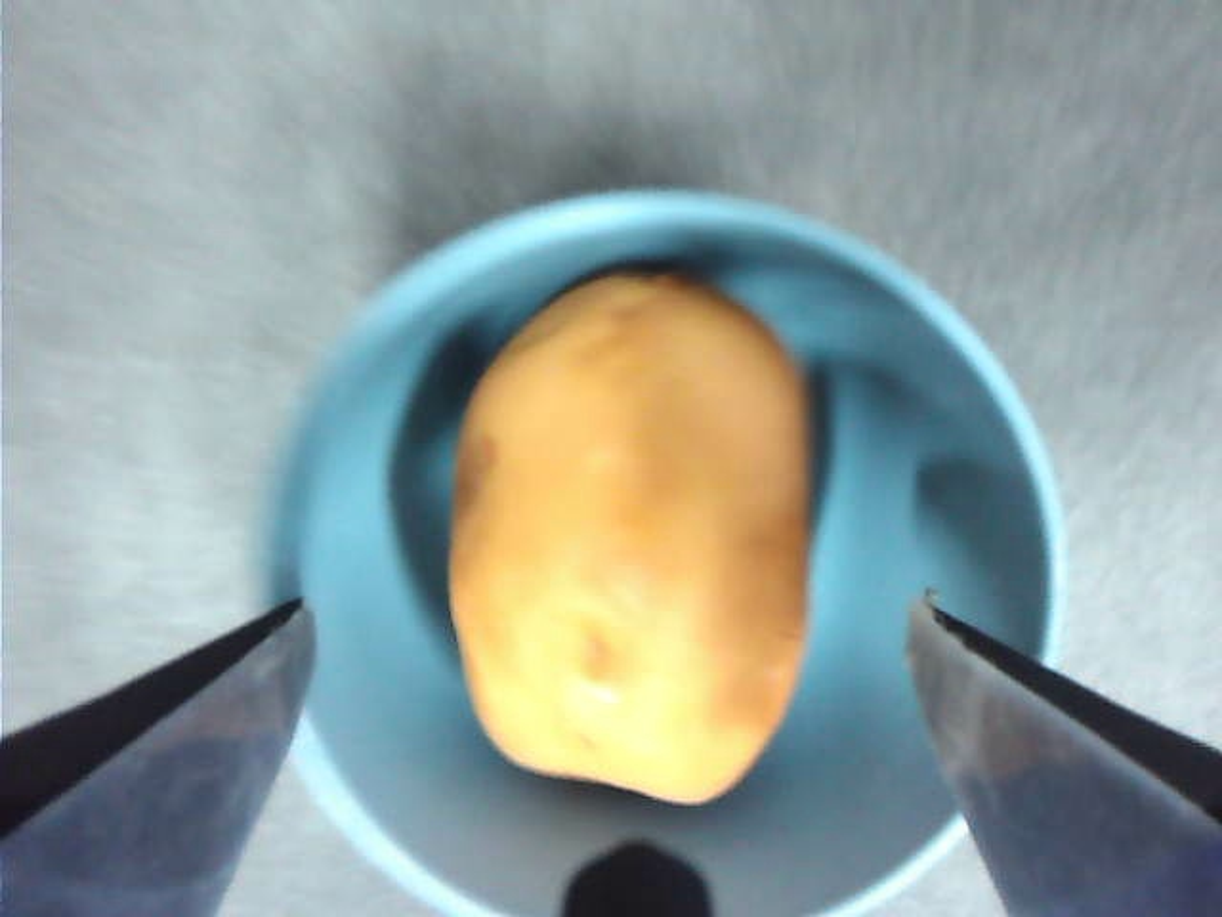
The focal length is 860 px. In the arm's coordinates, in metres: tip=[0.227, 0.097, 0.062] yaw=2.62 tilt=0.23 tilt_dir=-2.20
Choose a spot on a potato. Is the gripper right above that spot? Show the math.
Potato: at (631, 526)
Spot straight below the gripper: (625, 616)
Gap right in the picture ≈ 0.001 m
Gap up in the picture ≈ 0.013 m
Picture right, in the arm's axes = (cos(yaw), sin(yaw)) = (cos(2.62), sin(2.62)) = (-0.867, 0.498)
Picture up, in the arm's axes = (-sin(yaw), cos(yaw)) = (-0.498, -0.867)
Move = gap right × picture right + gap up × picture up = 0.001 × (-0.867, 0.498) + 0.013 × (-0.498, -0.867) = (-0.007, -0.011) m
Goal = tip + move = (0.227, 0.097) + (-0.007, -0.011) = (0.220, 0.086) m
Distance to move = √((-0.007)² + (-0.011)²) = 0.013 m
Lined up (within 0.02 m)? 0.013 < 0.02, so yes
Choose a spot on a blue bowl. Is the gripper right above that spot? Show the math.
Blue bowl: at (955, 497)
Spot straight below the gripper: (625, 616)
Gap right in the picture ≈ 0.058 m
Gap up in the picture ≈ 0.016 m
Picture right, in the arm's axes = (cos(yaw), sin(yaw)) = (cos(2.62), sin(2.62)) = (-0.867, 0.498)
Picture up, in the arm's axes = (-sin(yaw), cos(yaw)) = (-0.498, -0.867)
Move = gap right × picture right + gap up × picture up = 0.058 × (-0.867, 0.498) + 0.016 × (-0.498, -0.867) = (-0.058, 0.015) m
Goal = tip + move = (0.227, 0.097) + (-0.058, 0.015) = (0.169, 0.112) m
Distance to move = √((-0.058)² + 0.015²) = 0.060 m
Lined up (within 0.02 m)? 0.060 ≥ 0.02, so no
